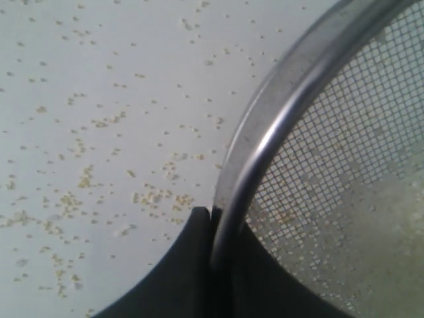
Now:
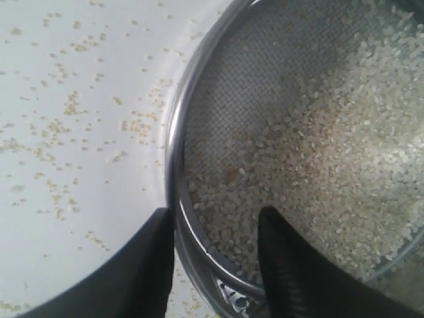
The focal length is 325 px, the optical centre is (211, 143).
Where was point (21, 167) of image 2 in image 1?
[30, 240]
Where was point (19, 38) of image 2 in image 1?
[43, 114]
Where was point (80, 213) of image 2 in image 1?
[85, 289]
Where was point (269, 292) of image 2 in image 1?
on the gripper
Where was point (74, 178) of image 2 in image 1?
[82, 252]
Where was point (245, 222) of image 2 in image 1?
hidden
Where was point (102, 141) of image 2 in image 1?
[113, 213]
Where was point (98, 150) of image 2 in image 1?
[108, 223]
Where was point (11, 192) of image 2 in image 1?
[17, 266]
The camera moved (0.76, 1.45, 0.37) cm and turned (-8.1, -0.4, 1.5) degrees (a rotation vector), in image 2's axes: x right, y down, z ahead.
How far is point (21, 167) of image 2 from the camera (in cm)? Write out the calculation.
In image 1: (30, 240)
Lens distortion: small
Corrected for the turn = (30, 240) rotated by (8.1, 0.4, -1.5) degrees = (41, 196)
Shift in y = 196 − 167 = 29 px
Pixels from centre = 196 − 143 = 53 px
Depth = (focal length × move down − pixels from centre × move ahead) / shift = (325 × 1.45 − 53 × 0.37) / 29 = (471.25 − 19.61) / 29 = 451.64 / 29 = 15.6 cm
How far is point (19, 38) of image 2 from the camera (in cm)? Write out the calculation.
In image 1: (43, 114)
Lens distortion: small
Corrected for the turn = (43, 114) rotated by (8.1, 0.4, -1.5) degrees = (41, 71)
Shift in y = 71 − 38 = 33 px
Pixels from centre = 71 − 143 = -72 px
Depth = (focal length × move down − pixels from centre × move ahead) / shift = (325 × 1.45 − (-72) × 0.37) / 33 = (471.25 − (-26.64)) / 33 = 497.89 / 33 = 15.1 cm
